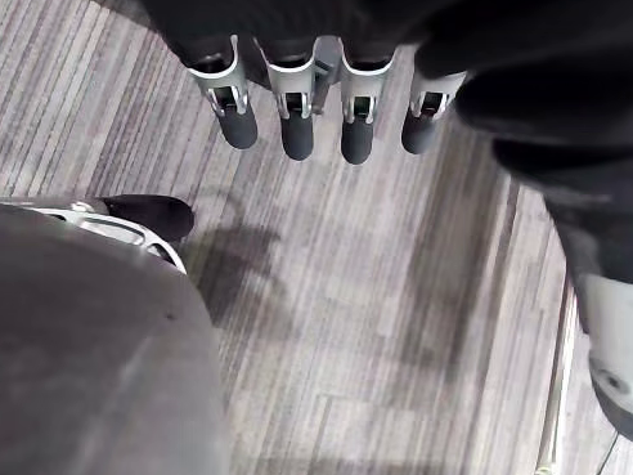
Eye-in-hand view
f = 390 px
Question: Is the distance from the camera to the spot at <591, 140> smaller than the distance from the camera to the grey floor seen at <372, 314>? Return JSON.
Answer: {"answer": true}

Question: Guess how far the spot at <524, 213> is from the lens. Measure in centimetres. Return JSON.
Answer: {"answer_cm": 81.1}

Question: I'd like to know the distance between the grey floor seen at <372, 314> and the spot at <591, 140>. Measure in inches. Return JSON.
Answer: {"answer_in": 25.4}

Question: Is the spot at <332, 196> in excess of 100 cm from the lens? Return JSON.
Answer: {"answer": false}

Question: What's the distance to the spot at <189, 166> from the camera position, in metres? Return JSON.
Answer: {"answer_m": 0.595}

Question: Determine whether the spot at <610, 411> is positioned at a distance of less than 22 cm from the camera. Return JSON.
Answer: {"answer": true}

